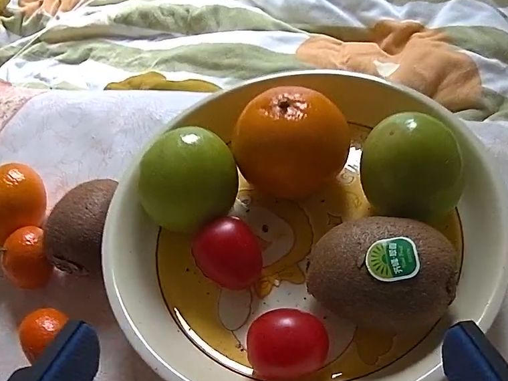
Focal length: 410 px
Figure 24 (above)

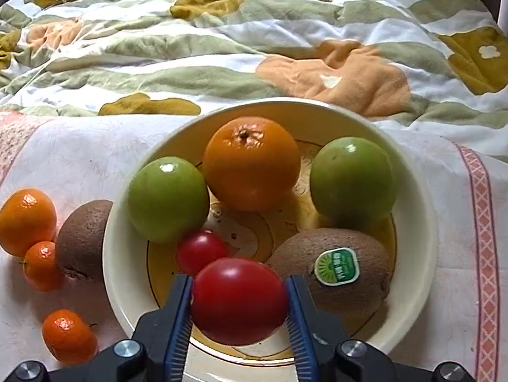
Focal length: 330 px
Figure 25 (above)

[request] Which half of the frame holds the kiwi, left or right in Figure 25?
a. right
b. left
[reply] a. right
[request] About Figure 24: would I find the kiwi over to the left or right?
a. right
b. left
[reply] a. right
